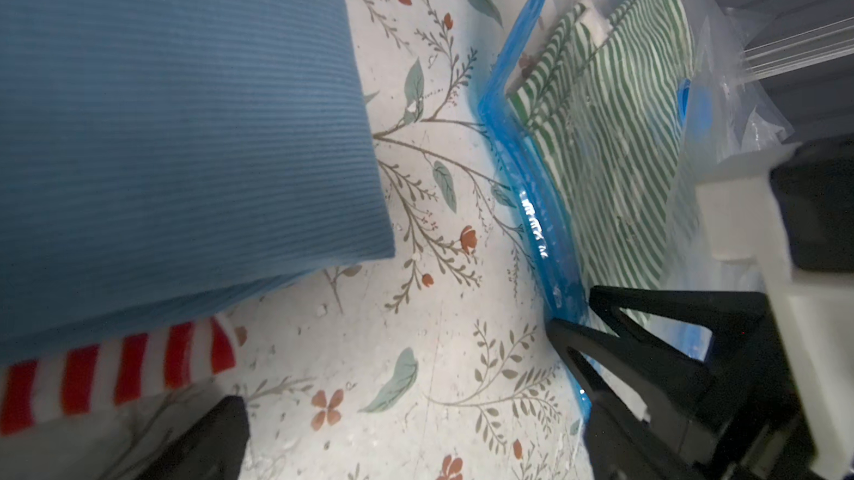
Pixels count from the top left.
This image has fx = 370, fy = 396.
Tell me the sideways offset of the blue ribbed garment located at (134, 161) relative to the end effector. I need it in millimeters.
Left 47 millimeters

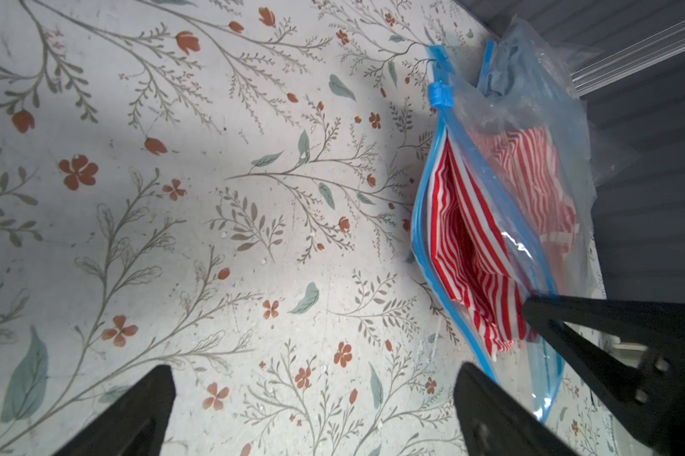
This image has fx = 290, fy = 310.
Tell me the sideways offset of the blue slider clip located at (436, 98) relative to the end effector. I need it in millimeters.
Right 86 millimeters

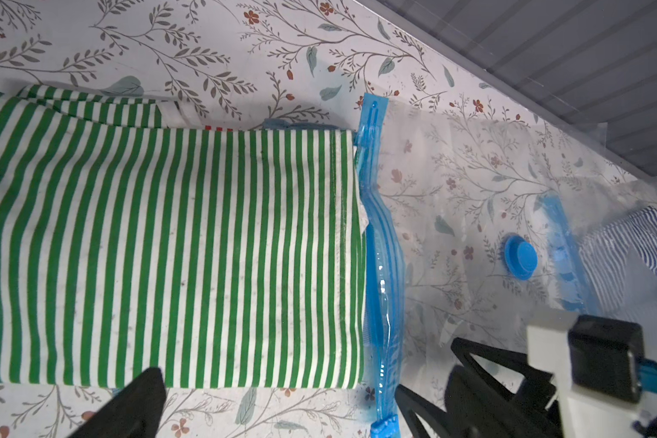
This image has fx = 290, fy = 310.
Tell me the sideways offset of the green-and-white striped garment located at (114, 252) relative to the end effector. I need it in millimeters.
Left 117 millimeters

